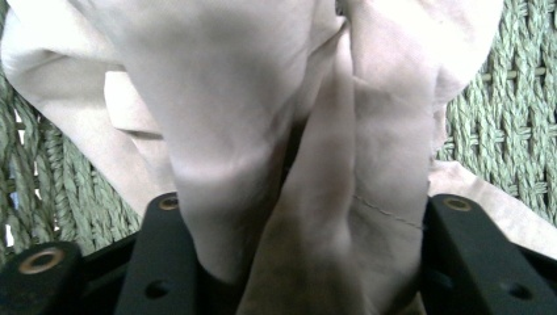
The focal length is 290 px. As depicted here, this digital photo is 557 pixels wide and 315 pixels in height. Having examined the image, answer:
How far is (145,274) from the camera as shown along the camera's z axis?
0.056 m

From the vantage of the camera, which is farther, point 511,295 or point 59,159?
point 59,159

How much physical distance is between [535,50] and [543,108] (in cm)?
2.4

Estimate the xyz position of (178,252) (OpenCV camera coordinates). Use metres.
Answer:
(-0.022, 0.021, 0.063)

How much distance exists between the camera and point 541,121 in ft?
0.390

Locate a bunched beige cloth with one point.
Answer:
[225, 99]

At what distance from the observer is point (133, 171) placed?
0.104m

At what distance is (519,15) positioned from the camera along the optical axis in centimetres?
11.6

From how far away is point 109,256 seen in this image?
0.069 m

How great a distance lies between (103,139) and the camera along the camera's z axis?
101mm

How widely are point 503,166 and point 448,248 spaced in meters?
0.082

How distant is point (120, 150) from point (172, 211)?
0.140ft

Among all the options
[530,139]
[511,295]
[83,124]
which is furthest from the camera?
[530,139]

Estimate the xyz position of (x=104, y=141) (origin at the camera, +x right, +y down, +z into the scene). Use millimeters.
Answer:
(-62, -6, 101)

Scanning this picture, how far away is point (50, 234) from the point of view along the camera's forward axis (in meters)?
0.119

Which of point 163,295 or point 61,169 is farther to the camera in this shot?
point 61,169

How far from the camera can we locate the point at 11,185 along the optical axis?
0.104 meters
